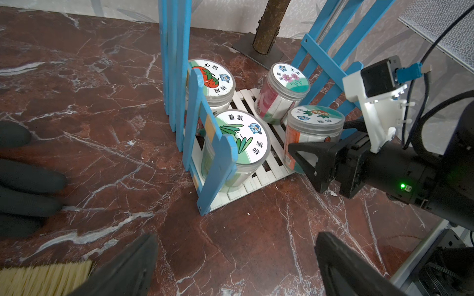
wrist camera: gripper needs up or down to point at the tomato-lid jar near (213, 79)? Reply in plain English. Camera frame says up.
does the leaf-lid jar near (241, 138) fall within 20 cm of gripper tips yep
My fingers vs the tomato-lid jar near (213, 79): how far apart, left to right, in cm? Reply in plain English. Should be 3.3 cm to the left.
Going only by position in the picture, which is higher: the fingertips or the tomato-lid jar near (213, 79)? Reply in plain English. In the picture, the tomato-lid jar near (213, 79) appears higher than the fingertips.
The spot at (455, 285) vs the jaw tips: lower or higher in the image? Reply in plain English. In the image, the spot at (455, 285) appears lower than the jaw tips.
